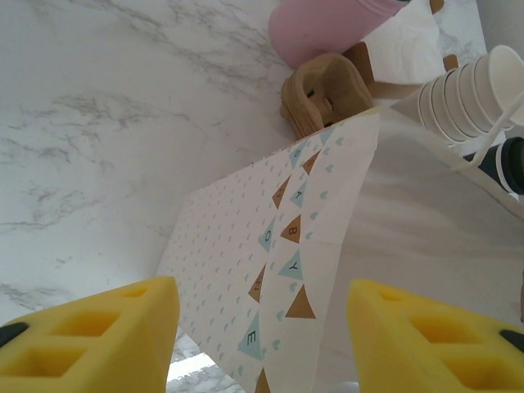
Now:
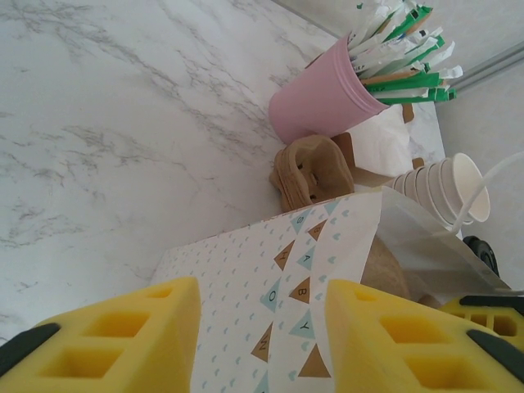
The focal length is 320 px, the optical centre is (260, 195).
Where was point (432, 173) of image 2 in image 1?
[464, 77]
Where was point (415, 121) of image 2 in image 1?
[446, 7]
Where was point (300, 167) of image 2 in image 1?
[310, 94]
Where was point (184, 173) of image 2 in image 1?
[188, 124]
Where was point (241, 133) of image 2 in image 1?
[242, 66]
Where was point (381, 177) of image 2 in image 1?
[406, 87]
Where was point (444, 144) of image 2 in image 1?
[485, 29]
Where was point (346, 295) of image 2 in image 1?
on the gripper
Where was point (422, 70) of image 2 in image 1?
out of view
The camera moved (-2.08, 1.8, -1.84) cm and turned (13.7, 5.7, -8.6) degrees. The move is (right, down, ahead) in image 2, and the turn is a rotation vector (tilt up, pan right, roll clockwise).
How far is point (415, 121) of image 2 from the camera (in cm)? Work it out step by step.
In image 1: (446, 7)
Lens distortion: small
With the camera's turn undone = (446, 7) rotated by (-13.7, -5.7, 8.6) degrees = (408, 128)
Parallax in x = 408 - 415 = -7 px, too small to triangulate
Depth by eye: about 76.5 cm
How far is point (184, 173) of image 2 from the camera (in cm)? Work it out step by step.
In image 1: (188, 124)
Lens distortion: small
With the camera's turn undone = (188, 124) rotated by (-13.7, -5.7, 8.6) degrees = (162, 188)
Parallax in x = 162 - 184 = -22 px
Pixels from centre = 162 - 260 = -98 px
Depth = (focal length * move right - pixels from centre * move ahead) / parallax = (320 * (-2.08) - (-98) * (-1.84)) / (-22) = (-665.6 - 180.32) / (-22) = -845.92 / (-22) = 38.5 cm
